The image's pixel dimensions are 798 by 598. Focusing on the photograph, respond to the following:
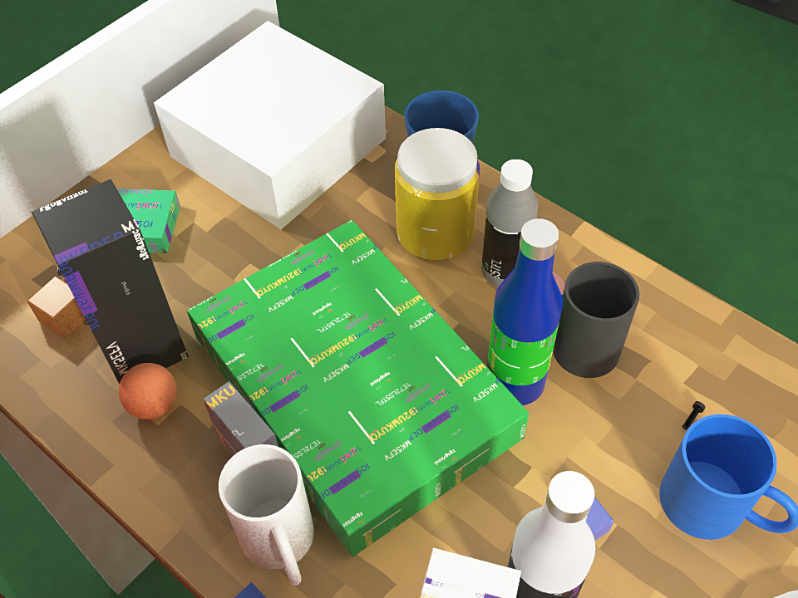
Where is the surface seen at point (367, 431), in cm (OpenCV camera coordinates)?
(-2.8, 12.1, 84.1)

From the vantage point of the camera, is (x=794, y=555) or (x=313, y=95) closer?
(x=794, y=555)

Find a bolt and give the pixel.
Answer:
(693,414)

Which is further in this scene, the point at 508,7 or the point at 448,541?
the point at 508,7

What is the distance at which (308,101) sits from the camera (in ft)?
3.431

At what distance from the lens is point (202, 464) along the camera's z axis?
88.2cm

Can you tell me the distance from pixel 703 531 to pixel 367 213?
49.7cm

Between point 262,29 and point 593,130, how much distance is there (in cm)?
148.5

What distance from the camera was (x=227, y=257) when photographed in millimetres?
1029

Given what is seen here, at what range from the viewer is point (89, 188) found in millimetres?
814

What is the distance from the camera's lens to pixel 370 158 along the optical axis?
1115 millimetres

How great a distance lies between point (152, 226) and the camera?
1.022 m

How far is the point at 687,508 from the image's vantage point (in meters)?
0.804

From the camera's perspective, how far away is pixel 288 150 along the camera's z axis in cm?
100.1

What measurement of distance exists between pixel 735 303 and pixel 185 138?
1.468m

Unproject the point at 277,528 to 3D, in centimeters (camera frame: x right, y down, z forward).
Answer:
(-9.8, 18.5, 74.4)

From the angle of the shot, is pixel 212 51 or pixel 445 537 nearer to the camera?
pixel 445 537

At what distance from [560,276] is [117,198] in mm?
471
